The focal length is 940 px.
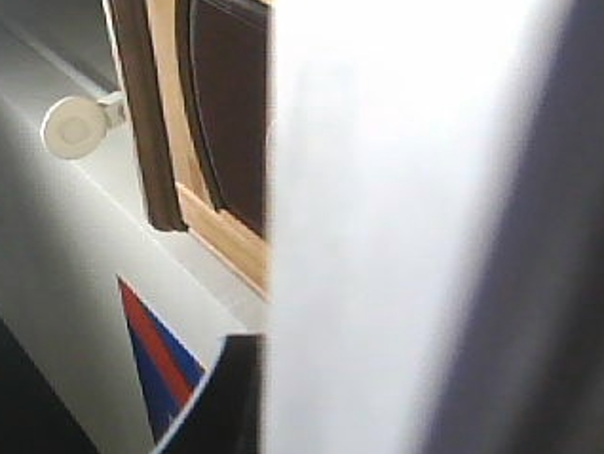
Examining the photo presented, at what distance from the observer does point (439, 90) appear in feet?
0.16

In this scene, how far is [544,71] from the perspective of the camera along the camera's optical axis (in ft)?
0.15

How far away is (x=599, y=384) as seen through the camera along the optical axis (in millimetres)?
92

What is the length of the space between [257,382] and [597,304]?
3.8 cm

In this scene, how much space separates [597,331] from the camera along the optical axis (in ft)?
0.28

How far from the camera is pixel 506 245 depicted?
5.1 centimetres

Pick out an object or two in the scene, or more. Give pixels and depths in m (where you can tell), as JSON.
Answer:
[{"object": "white cabinet", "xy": [33, 236]}, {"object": "paper", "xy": [430, 122], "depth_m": 0.049}]

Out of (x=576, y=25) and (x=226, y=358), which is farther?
(x=226, y=358)

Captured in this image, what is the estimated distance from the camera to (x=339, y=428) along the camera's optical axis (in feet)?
0.30

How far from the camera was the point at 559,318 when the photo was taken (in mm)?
62

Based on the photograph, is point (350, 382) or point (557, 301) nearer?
point (557, 301)

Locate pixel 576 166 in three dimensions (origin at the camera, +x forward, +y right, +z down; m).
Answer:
(0.051, 0.015, -0.003)

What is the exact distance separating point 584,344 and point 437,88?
4.1 cm

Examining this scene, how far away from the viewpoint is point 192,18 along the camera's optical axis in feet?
2.82

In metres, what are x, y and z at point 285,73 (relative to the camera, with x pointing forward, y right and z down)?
(0.062, -0.001, -0.010)

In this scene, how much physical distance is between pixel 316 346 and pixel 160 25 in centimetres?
85.4
